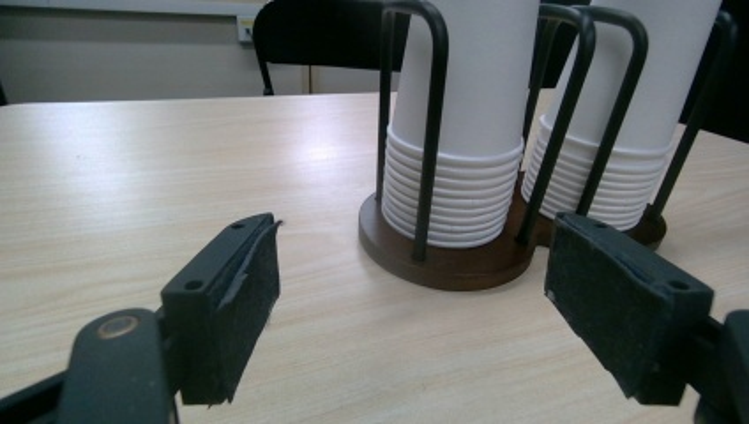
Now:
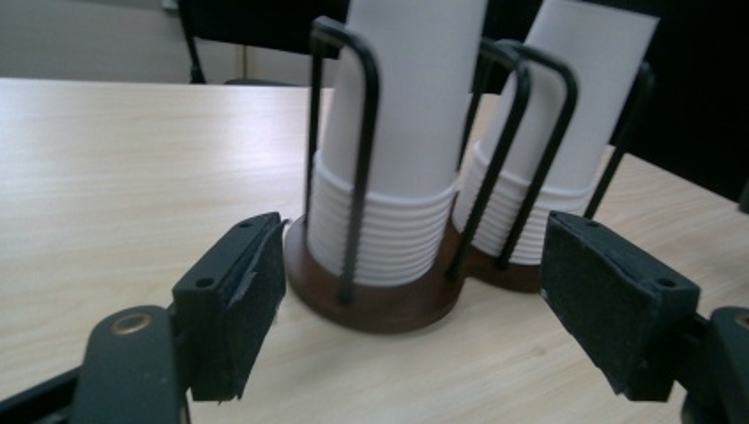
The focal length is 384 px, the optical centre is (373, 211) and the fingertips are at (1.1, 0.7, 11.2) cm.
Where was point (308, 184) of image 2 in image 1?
[380, 155]
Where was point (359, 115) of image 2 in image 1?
[429, 77]
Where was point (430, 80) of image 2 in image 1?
[494, 39]
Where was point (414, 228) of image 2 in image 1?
[484, 187]
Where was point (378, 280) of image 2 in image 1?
[450, 240]
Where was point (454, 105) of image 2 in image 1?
[519, 63]
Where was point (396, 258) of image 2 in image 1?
[467, 219]
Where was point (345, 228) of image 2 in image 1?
[417, 191]
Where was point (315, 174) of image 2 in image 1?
[387, 144]
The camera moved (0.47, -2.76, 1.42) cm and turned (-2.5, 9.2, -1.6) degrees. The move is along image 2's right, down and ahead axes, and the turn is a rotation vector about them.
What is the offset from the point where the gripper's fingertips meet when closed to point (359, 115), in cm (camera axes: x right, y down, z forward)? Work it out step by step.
Match in image 1: (429, 77)
Lens distortion: small
Without the rotation = (429, 77) rotated by (2.5, -9.2, 1.6) degrees = (371, 60)
Shift in y = 60 - 115 = -55 px
Pixels from centre = 60 - 211 = -151 px
Depth = (focal length * move down - pixels from centre * move ahead) / shift = (384 * (-2.76) - (-151) * 1.42) / (-55) = (-1059.84 - (-214.42)) / (-55) = -845.42 / (-55) = 15.4 cm
Right of the camera = (x - centre x) * depth / focal length = (359 - 373) * 15.4 / 384 = -0.6 cm
Down from the camera = (y - centre y) * depth / focal length = (115 - 211) * 15.4 / 384 = -3.9 cm
From the fingertips = (right, down, depth) - fingertips = (-0.6, -3.9, 15.4) - (1.1, 0.7, 11.2) = (-1.7, -4.6, 4.2) cm
Would the fingertips close on that exact spot? no
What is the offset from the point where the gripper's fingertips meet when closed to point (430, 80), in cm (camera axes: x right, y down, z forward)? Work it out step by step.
Match in image 1: (494, 39)
Lens distortion: small
Without the rotation = (494, 39) rotated by (2.5, -9.2, 1.6) degrees = (436, 28)
Shift in y = 28 - 80 = -52 px
Pixels from centre = 28 - 211 = -183 px
Depth = (focal length * move down - pixels from centre * move ahead) / shift = (384 * (-2.76) - (-183) * 1.42) / (-52) = (-1059.84 - (-259.86)) / (-52) = -799.98 / (-52) = 15.4 cm
Right of the camera = (x - centre x) * depth / focal length = (430 - 373) * 15.4 / 384 = 2.3 cm
Down from the camera = (y - centre y) * depth / focal length = (80 - 211) * 15.4 / 384 = -5.3 cm
From the fingertips = (right, down, depth) - fingertips = (2.3, -5.3, 15.4) - (1.1, 0.7, 11.2) = (1.2, -6.0, 4.2) cm
Would the fingertips close on that exact spot? no
